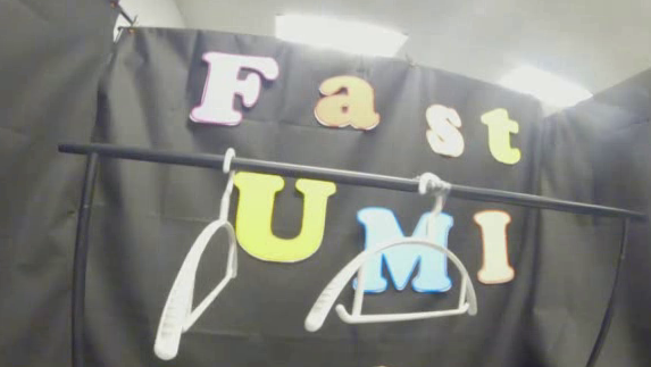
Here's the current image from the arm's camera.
Between pixel (310, 305) and pixel (10, 127), the one that lies farther from the camera is pixel (310, 305).
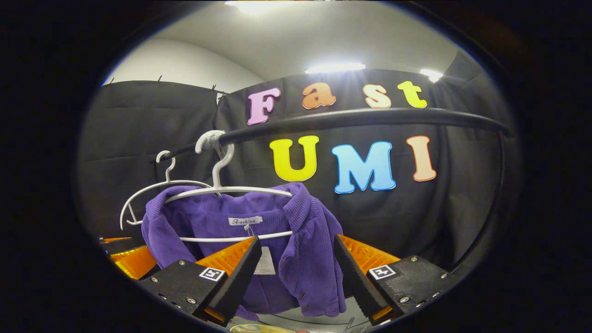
Between pixel (257, 169) and pixel (355, 157), the one that lies farther from the camera is pixel (257, 169).
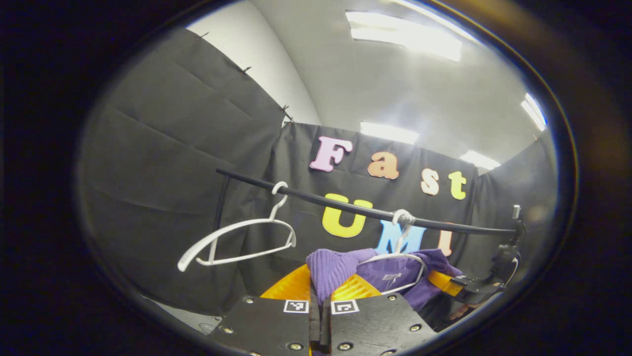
Between pixel (442, 167) and pixel (446, 215), the one that lies farther from the camera is pixel (442, 167).
